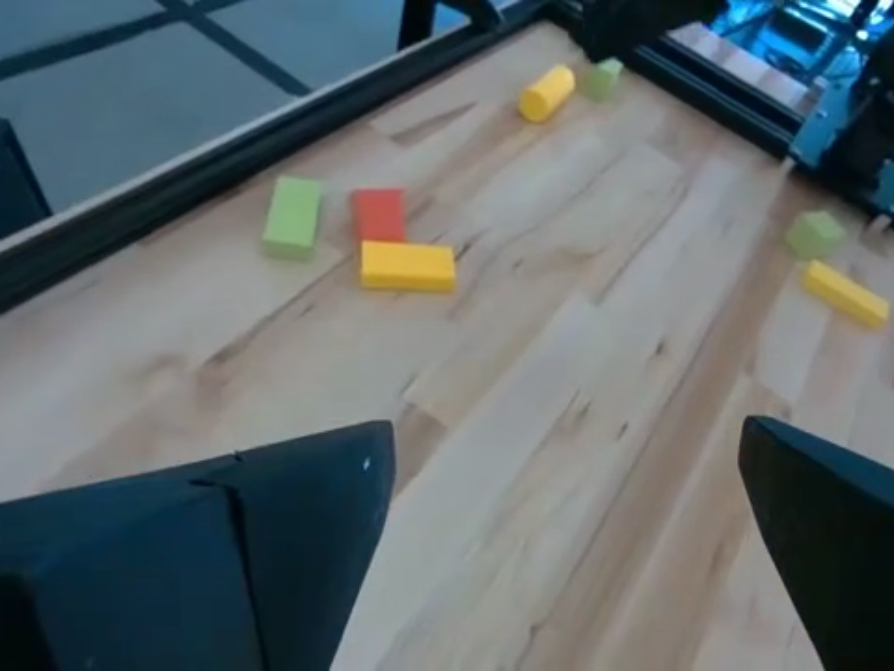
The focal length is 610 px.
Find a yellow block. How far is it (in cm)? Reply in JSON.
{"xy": [826, 280], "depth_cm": 50.8}
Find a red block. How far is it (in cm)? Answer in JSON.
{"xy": [379, 204], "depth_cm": 41.4}
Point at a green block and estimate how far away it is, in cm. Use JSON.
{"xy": [291, 226], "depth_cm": 38.8}
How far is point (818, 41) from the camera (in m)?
2.56
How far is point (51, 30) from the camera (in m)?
1.69
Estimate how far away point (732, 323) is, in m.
0.46
